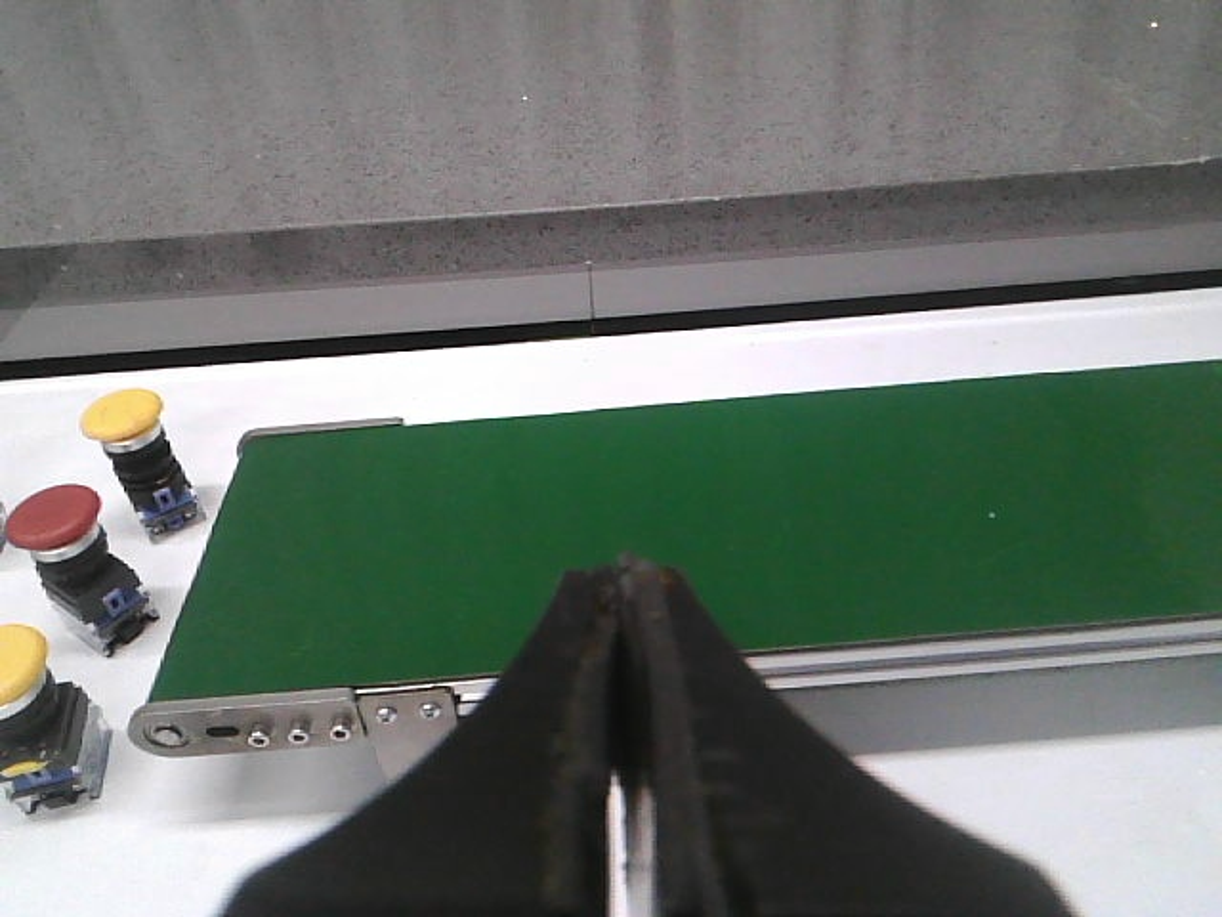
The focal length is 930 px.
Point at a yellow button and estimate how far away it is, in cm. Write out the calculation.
Location: (121, 415)
Edges: (83, 416), (159, 416)
Size in pixels = 159 - 83 = 76 px
Actual size ≈ 3.6 cm
Distance = focal length × actual size / size in pixels = 930 × 3.6 / 76 = 44.1 cm
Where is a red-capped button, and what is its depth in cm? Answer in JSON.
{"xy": [58, 516], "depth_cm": 40.4}
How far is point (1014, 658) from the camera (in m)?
0.346
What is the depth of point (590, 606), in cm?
10.3
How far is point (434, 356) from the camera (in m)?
0.619
